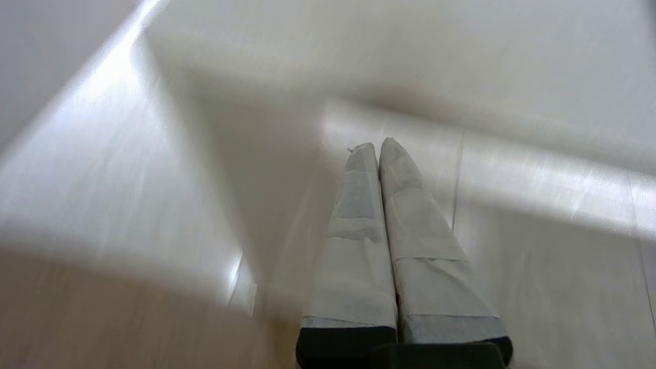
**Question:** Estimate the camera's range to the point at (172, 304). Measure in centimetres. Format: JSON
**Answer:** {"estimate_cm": 87.5}

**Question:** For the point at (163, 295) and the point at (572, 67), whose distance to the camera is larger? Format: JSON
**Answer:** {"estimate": "point at (163, 295)"}

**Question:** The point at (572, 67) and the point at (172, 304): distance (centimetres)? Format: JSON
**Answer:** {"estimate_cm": 86.1}

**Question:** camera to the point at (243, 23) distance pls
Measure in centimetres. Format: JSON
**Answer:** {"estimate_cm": 40.2}

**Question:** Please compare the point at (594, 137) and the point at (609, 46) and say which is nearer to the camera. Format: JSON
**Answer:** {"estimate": "point at (594, 137)"}

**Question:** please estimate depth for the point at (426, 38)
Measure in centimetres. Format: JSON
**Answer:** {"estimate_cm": 40.2}

